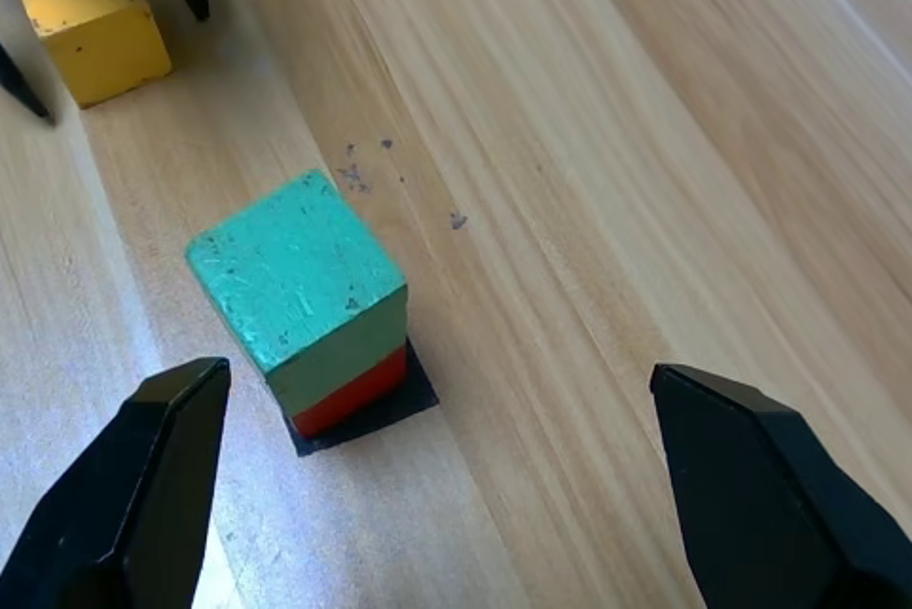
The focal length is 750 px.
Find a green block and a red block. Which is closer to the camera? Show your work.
Green block: at (298, 293), depth ≈ 18.2 cm
Red block: at (349, 393), depth ≈ 23.0 cm
Compare the depths: 18.2 < 23.0
Answer: green block
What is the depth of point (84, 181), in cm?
28.9
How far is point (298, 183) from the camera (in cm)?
19.5
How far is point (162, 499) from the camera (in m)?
0.09
